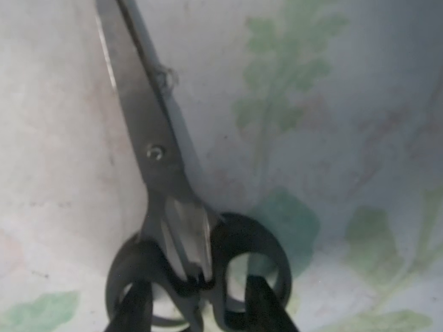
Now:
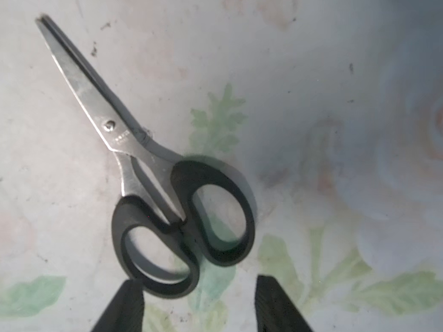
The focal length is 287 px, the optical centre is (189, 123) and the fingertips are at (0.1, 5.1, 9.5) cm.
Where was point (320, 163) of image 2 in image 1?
out of view
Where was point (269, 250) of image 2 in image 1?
[362, 226]
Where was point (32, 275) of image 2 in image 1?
[32, 294]
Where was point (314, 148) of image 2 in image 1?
out of view
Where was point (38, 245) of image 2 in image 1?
[30, 260]
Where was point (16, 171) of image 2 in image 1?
out of view
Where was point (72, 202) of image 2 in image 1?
[63, 200]
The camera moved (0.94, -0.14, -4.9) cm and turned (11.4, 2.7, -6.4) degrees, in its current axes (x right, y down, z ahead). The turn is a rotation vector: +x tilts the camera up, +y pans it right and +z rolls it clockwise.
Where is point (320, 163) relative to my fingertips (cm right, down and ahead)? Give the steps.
In image 1: out of view, so can't triangulate
Estimated depth: about 12.4 cm
Right of the camera = (x - centre x) * depth / focal length = (320 - 189) * 12.4 / 287 = 5.7 cm
Down from the camera = (y - centre y) * depth / focal length = (163 - 123) * 12.4 / 287 = 1.7 cm
Offset = (right, down, depth) - fingertips = (5.7, 1.7, 12.4) - (0.1, 5.1, 9.5) = (5.6, -3.4, 2.9) cm
Between the fingers? no
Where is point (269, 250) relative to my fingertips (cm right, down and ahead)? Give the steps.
In image 1: (362, 226)
Lens distortion: small
With the camera's turn undone = (362, 226) rotated by (-11.4, -2.7, 6.4) degrees = (344, 313)
Parallax in x = 344 - 269 = 75 px
Pixels from centre = 344 - 189 = 155 px
Depth = (focal length * move right - pixels from centre * move ahead) / parallax = (287 * 0.94 - 155 * (-4.9)) / 75 = (269.78 - (-759.5)) / 75 = 1029.28 / 75 = 13.7 cm
Right of the camera: about 3.8 cm
Down from the camera: about 5.6 cm
Offset = (right, down, depth) - fingertips = (3.8, 5.6, 13.7) - (0.1, 5.1, 9.5) = (3.7, 0.5, 4.2) cm
Between the fingers? no
